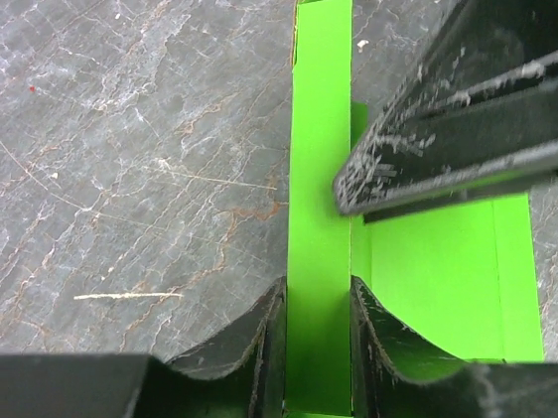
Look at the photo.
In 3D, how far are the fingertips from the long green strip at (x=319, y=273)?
Approx. 19mm
